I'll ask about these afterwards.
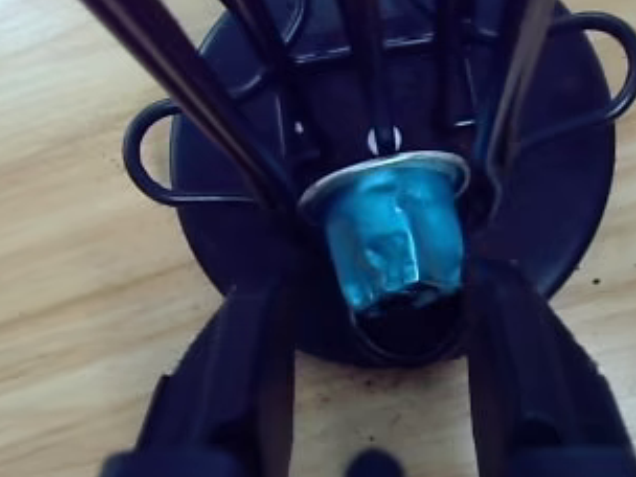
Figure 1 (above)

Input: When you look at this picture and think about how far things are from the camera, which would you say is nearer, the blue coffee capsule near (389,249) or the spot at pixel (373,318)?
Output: The blue coffee capsule near (389,249).
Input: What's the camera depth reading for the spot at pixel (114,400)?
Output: Around 16.3 cm.
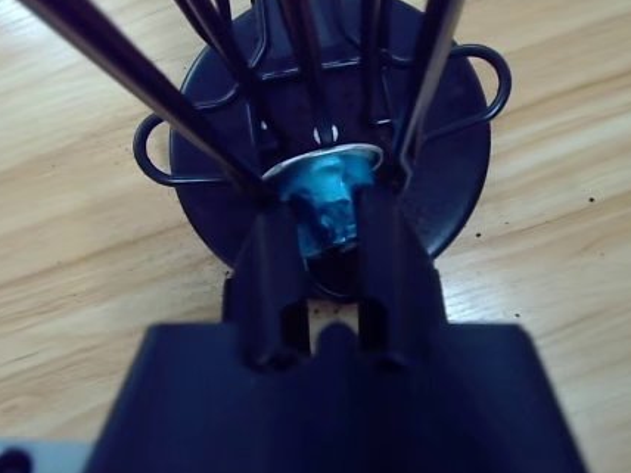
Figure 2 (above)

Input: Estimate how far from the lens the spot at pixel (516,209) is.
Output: Around 14.7 cm.
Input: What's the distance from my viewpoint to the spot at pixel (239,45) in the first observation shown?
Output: Around 16.7 cm.
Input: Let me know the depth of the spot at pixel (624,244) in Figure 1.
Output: Around 14.9 cm.
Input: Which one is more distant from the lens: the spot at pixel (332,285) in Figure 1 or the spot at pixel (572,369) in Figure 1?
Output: The spot at pixel (332,285) in Figure 1.
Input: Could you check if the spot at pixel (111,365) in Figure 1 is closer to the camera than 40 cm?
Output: Yep.
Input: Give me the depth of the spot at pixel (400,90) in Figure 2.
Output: Around 14.4 cm.
